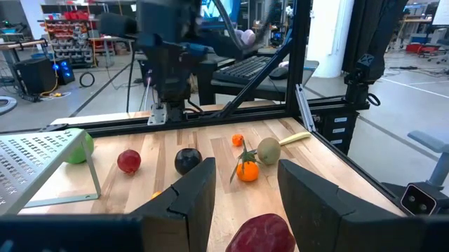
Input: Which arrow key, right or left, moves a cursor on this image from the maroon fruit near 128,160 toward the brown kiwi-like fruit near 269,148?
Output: Right
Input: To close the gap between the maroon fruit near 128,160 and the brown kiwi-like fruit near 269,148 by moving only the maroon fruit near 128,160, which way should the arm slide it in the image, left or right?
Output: Right
